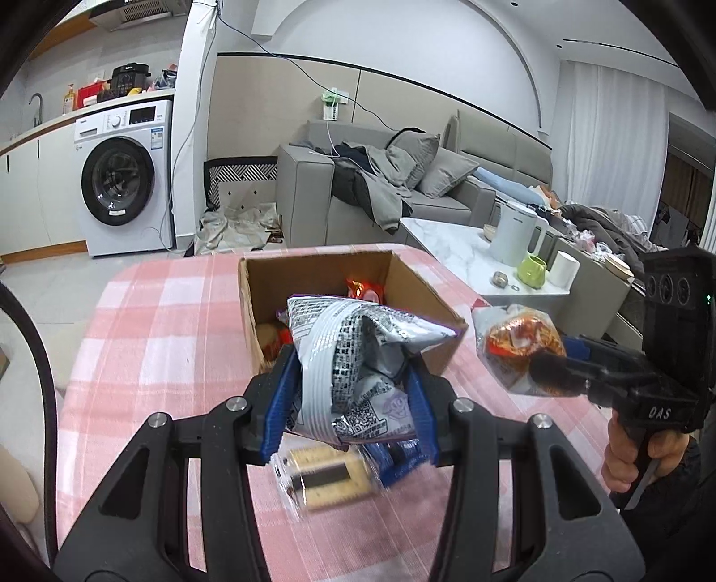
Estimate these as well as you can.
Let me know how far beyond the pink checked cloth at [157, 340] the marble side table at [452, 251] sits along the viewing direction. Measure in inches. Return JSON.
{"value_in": 29.8}
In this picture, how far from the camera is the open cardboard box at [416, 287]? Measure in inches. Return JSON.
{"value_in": 15.8}
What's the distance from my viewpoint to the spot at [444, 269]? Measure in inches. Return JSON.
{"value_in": 25.5}
